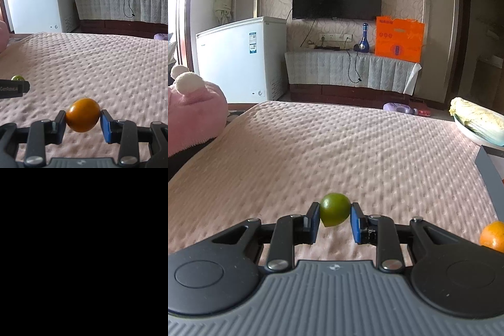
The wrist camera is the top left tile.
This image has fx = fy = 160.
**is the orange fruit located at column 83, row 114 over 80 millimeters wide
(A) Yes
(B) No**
B

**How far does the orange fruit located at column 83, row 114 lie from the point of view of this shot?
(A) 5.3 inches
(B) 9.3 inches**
A

